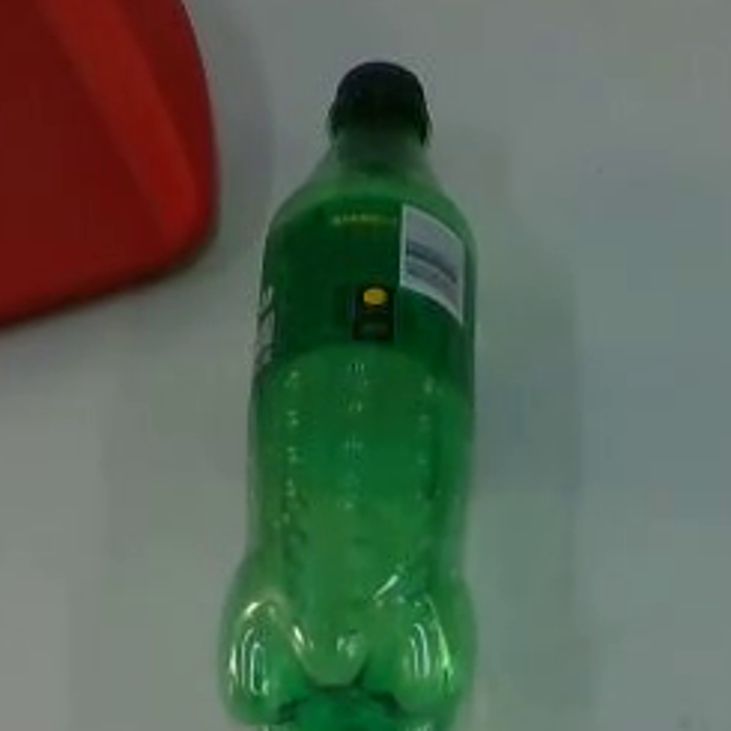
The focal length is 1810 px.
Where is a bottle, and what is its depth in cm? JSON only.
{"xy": [347, 616], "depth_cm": 42.5}
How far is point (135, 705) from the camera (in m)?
0.471
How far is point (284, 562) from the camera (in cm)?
43.9
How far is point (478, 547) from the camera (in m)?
0.502
